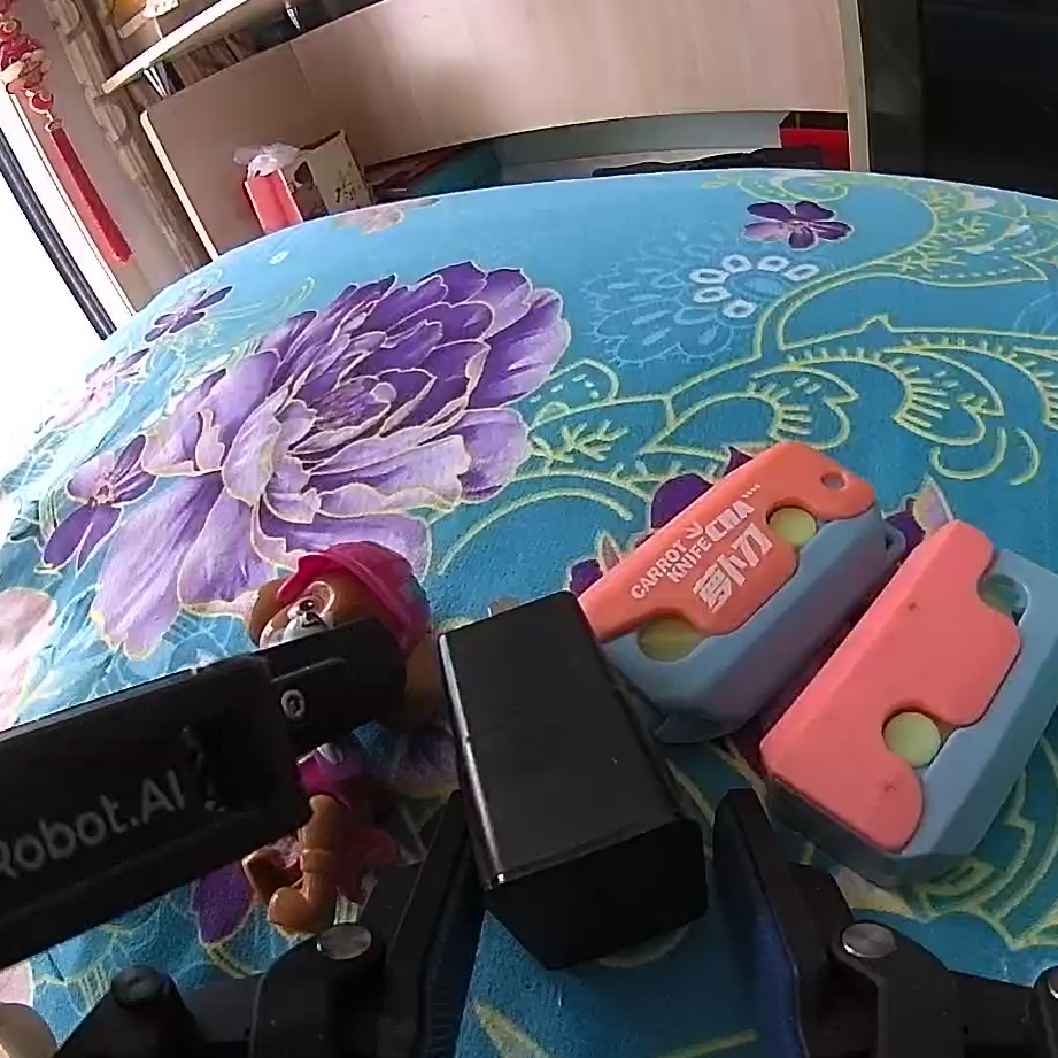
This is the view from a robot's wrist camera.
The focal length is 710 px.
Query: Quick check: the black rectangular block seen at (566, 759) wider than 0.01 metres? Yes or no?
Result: Yes.
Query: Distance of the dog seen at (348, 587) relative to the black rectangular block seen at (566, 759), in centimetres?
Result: Approx. 6.1 centimetres.
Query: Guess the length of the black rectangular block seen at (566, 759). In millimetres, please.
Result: Approx. 61 millimetres.
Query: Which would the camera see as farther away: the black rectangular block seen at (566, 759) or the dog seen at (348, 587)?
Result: The dog.
